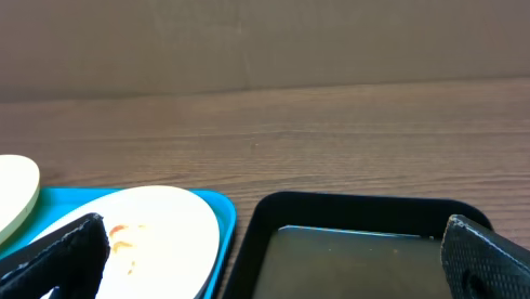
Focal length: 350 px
Question for the scene: gripper goes 30 cm ahead in its facing direction — is the tray seen at 61,199 still beyond it? True or false?
false
What's the lateral misalignment of the tray seen at 61,199 relative to the jaws?
left by 25.2 cm
